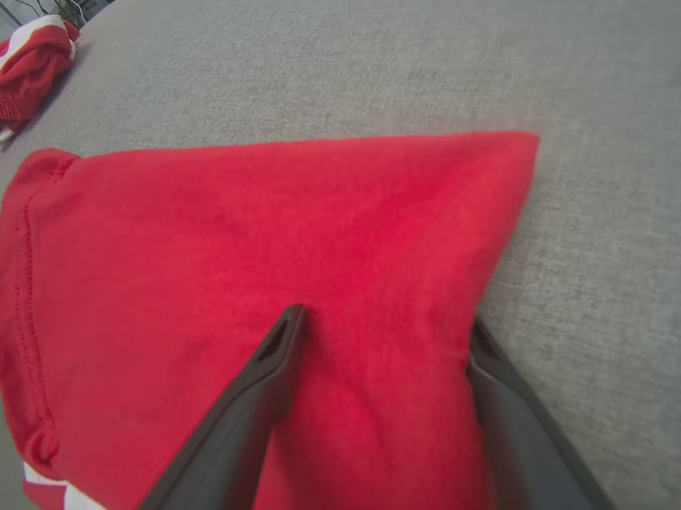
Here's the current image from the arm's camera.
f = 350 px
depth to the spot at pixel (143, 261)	13.4 centimeters
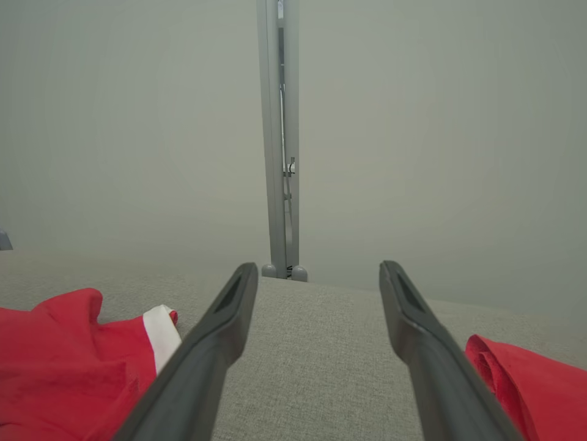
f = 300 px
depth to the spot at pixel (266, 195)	69.3 centimeters
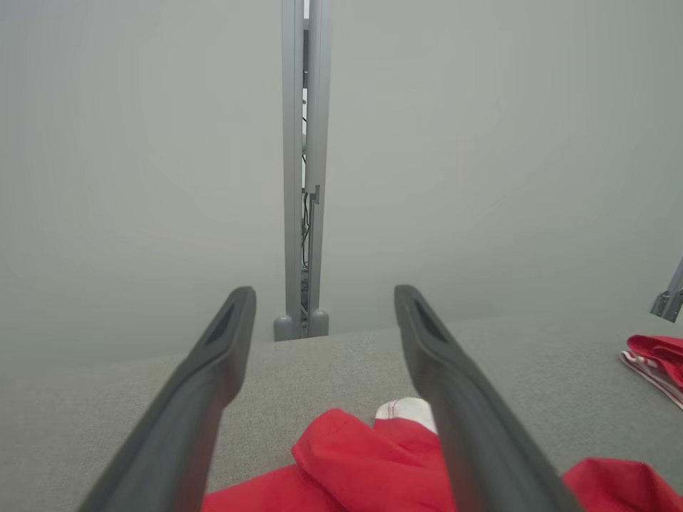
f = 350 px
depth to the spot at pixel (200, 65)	50.9 centimeters
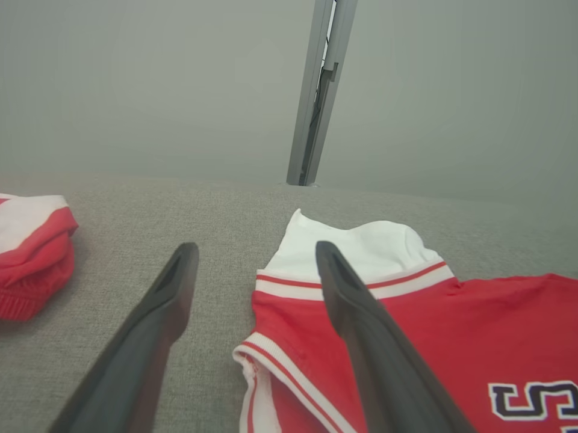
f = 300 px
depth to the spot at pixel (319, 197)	38.5 centimeters
